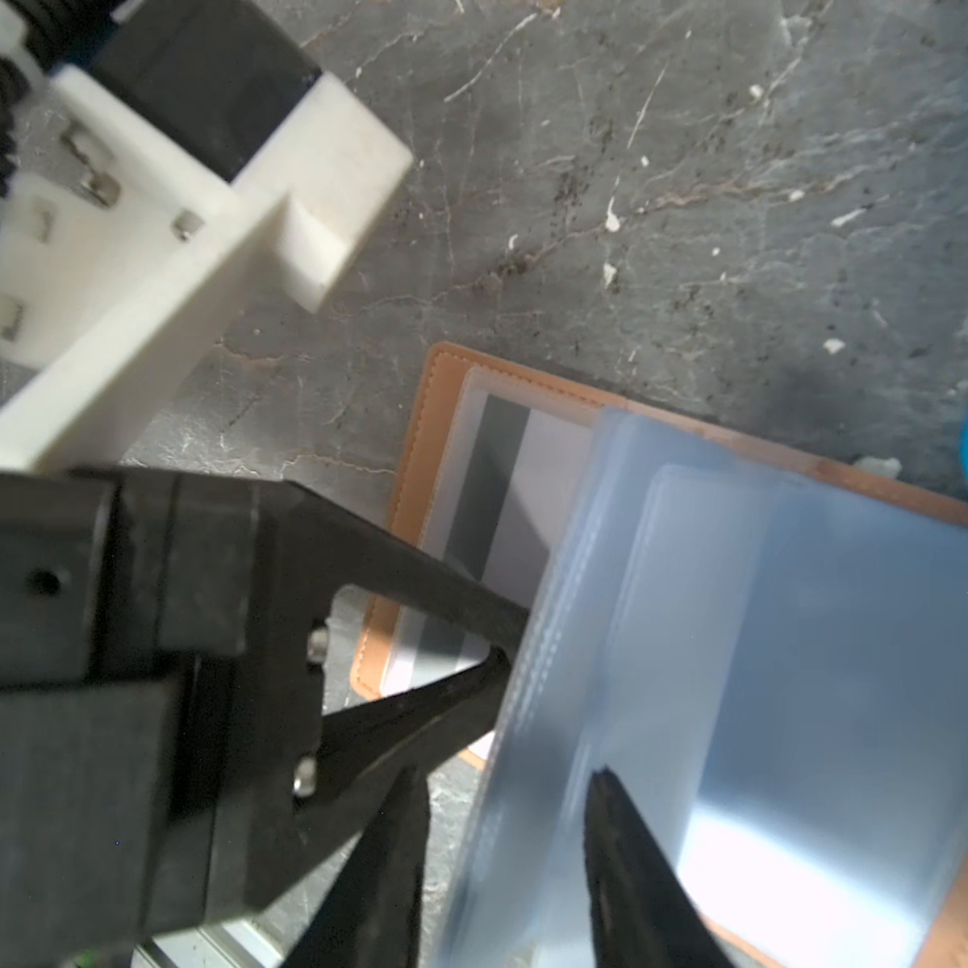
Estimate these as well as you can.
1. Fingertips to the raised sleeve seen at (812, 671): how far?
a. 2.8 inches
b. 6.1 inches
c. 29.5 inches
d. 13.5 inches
a
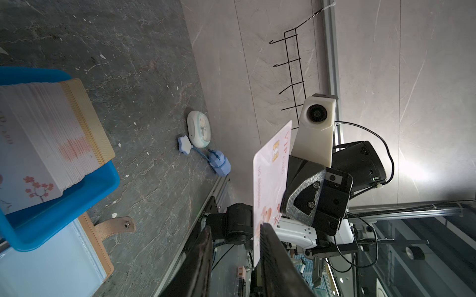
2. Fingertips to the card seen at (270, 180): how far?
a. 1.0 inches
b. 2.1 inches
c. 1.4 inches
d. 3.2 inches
c
